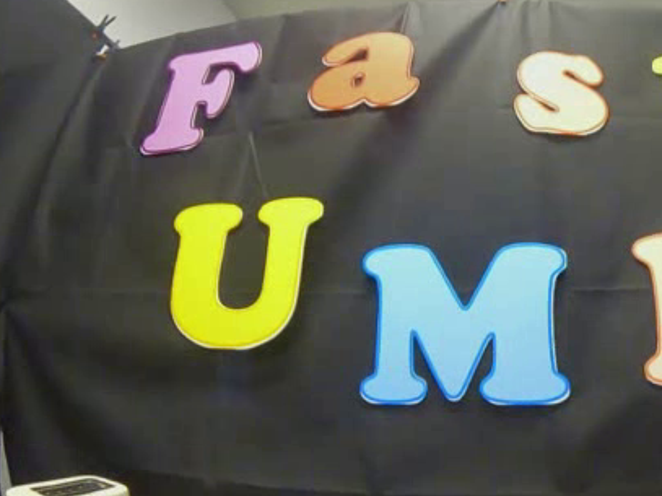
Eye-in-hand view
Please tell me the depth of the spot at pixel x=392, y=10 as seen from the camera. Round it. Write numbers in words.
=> One hundred nine centimetres.
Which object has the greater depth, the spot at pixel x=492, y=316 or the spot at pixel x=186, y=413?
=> The spot at pixel x=186, y=413.
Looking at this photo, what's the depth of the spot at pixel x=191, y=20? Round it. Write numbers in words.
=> Two hundred thirty centimetres.
